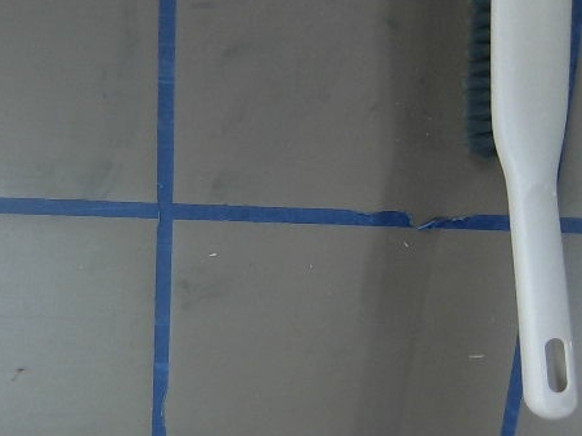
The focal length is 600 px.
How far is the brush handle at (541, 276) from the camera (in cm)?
30.9
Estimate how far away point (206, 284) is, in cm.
38.3
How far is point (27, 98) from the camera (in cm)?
35.6
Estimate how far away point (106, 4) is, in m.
0.344
